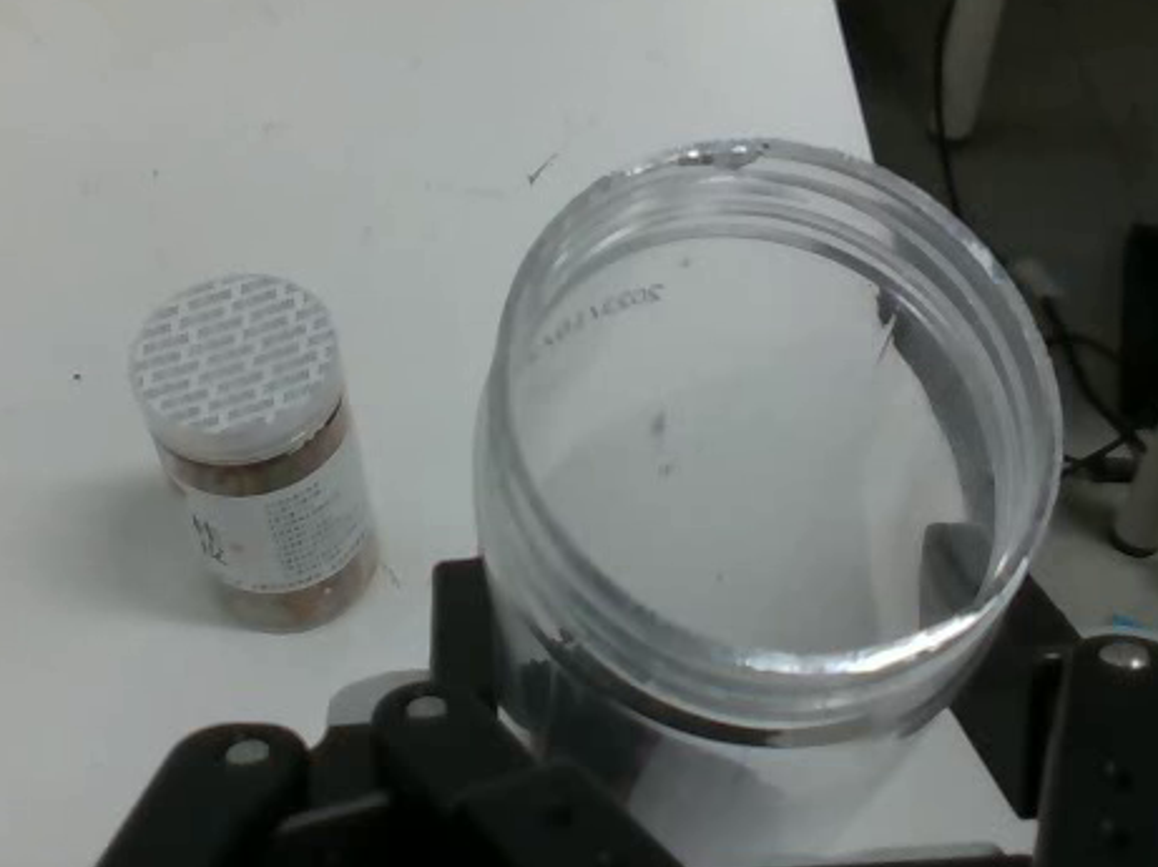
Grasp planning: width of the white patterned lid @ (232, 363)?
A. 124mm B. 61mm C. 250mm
B. 61mm
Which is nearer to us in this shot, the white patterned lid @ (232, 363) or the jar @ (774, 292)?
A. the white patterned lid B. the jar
B. the jar
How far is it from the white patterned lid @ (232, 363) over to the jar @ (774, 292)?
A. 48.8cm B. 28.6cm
B. 28.6cm
